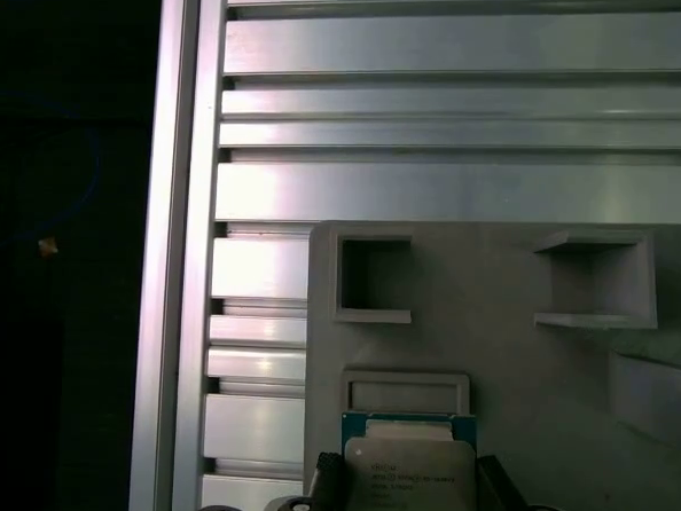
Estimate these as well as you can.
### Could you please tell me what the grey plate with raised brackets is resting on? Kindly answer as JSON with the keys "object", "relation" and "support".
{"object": "grey plate with raised brackets", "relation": "on", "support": "slotted metal surface"}

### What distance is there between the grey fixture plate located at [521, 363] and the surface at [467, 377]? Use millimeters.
28

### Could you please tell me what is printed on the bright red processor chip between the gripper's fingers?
The processor chip isn't bright red; it has a silvery-grey metal lid and a blue-green board edge.

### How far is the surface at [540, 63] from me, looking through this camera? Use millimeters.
225

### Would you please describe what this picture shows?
A gripper with black fingers is at a processor chip with a silvery lid, over a grey plate with raised brackets that sits on a slotted metal surface, with a dark area to the left.

